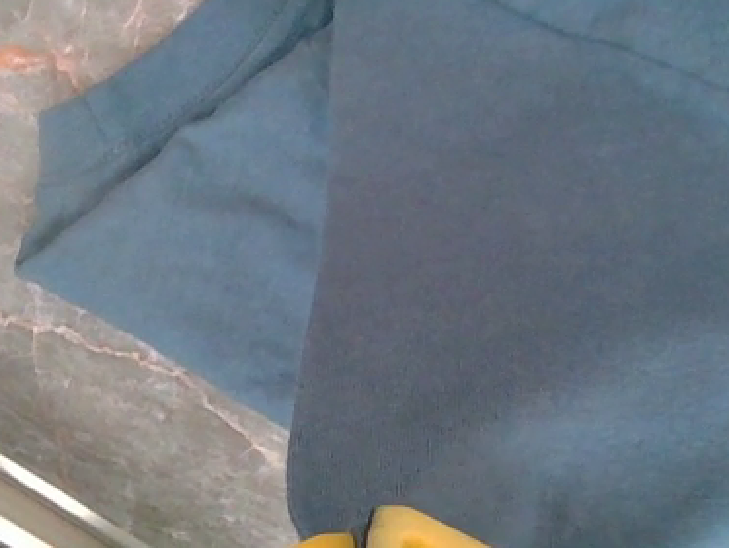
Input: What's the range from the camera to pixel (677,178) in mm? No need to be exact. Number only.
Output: 207
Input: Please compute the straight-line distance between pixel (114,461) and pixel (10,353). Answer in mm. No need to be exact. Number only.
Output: 46
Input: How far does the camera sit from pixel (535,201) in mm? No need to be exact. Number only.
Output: 210
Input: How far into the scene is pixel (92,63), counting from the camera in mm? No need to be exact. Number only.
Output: 211
